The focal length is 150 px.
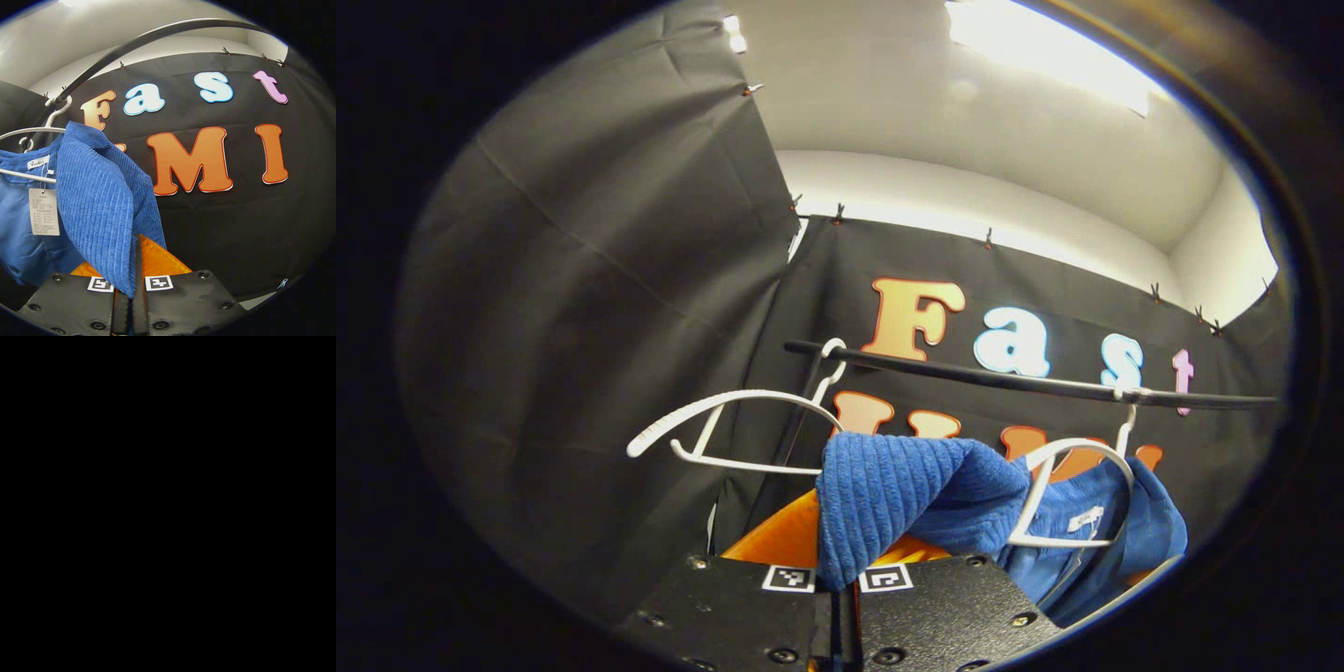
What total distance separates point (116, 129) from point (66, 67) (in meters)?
1.798

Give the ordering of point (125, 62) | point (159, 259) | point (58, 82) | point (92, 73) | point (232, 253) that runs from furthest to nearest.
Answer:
point (58, 82)
point (125, 62)
point (232, 253)
point (92, 73)
point (159, 259)

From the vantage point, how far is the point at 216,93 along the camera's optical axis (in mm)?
656

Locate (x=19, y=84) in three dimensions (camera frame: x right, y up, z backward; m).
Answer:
(-2.337, 1.740, -1.140)

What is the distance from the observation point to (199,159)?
0.638m

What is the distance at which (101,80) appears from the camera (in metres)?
0.847

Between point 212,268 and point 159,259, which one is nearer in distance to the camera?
point 159,259

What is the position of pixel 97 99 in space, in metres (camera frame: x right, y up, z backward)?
(-0.431, 0.532, -0.809)

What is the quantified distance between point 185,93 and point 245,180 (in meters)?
0.558

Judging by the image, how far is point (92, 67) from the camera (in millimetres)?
159

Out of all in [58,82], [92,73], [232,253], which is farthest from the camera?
[58,82]

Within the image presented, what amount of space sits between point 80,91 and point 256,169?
51.12 inches

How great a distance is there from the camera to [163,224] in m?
0.640

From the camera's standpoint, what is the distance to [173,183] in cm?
64.9

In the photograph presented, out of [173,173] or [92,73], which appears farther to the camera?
[173,173]

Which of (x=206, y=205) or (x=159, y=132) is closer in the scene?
(x=206, y=205)

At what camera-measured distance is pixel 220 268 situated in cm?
54.7

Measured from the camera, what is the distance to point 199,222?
611 mm

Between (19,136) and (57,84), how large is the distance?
1197 millimetres

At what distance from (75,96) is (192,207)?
1.190 metres

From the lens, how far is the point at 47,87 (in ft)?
4.129

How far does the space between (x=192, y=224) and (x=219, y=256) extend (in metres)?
0.245

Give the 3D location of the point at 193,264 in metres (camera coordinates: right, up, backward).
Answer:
(0.162, -0.520, -0.578)
